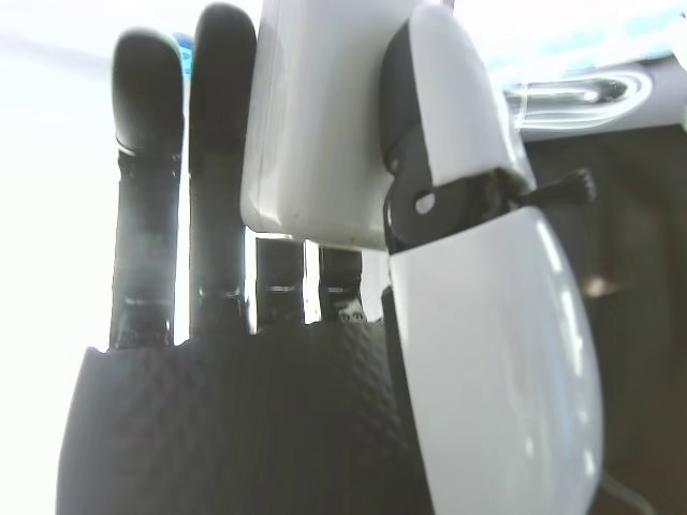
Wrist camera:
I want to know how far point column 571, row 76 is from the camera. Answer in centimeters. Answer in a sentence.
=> The depth of point column 571, row 76 is 27 centimeters.
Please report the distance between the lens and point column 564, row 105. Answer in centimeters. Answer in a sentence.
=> The depth of point column 564, row 105 is 30 centimeters.
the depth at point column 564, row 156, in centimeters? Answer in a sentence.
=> The estimated depth of point column 564, row 156 from the camera is 57 centimeters.
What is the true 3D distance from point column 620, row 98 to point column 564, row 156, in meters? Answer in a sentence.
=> The Euclidean distance from point column 620, row 98 to point column 564, row 156 measures 0.32 meters.
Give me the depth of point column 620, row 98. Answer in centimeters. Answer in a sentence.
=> Seen from the camera, point column 620, row 98 lies at a depth of 29 centimeters.
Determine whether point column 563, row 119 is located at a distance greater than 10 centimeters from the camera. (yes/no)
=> Yes
